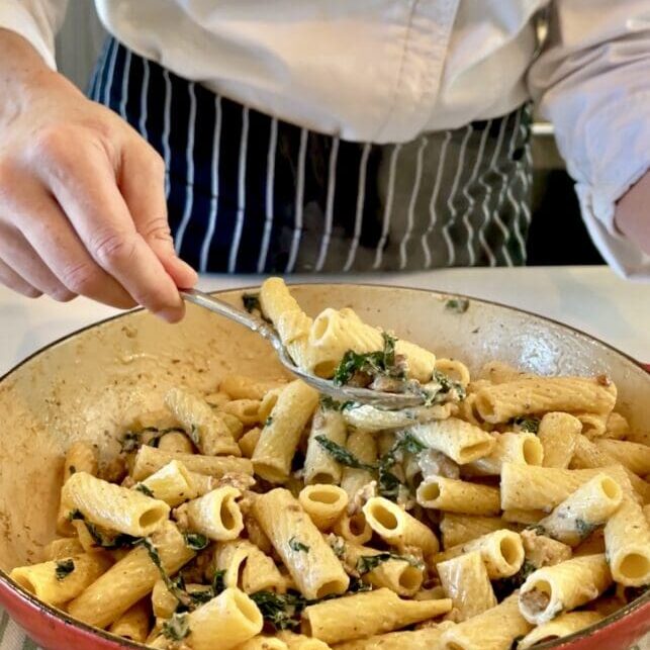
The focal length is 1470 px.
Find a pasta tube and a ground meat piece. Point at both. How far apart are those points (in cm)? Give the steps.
Pasta tube: pixel (545, 397), depth ≈ 54.5 cm
Ground meat piece: pixel (544, 549), depth ≈ 48.8 cm
Offset across the image ≈ 4.8 cm
Depth offset = 54.5 − 48.8 = 5.7 cm
Total distance = √(offset across the image² + depth offset²) = √(4.8² + 5.7²) = 7.5 cm
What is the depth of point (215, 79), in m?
0.641
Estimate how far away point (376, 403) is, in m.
0.516
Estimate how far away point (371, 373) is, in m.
0.517
